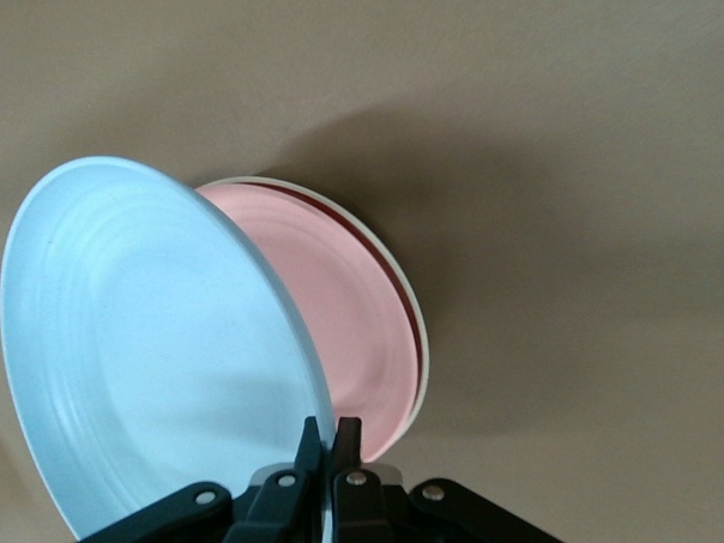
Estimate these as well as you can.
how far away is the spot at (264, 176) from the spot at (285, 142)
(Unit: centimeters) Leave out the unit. 2.6
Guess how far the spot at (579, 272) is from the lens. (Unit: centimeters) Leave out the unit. 23.9
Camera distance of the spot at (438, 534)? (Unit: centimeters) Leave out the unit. 10.2
